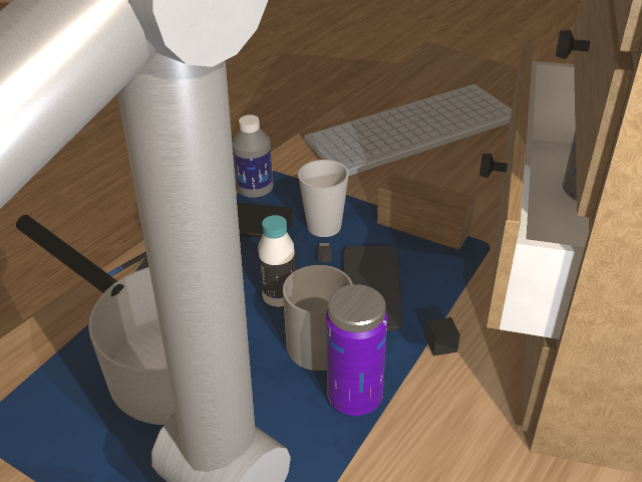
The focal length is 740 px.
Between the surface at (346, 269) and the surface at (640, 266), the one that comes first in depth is the surface at (640, 266).
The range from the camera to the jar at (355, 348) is 76 cm.
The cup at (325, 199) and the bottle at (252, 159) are 15 cm apart.
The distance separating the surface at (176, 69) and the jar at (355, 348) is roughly 45 cm.
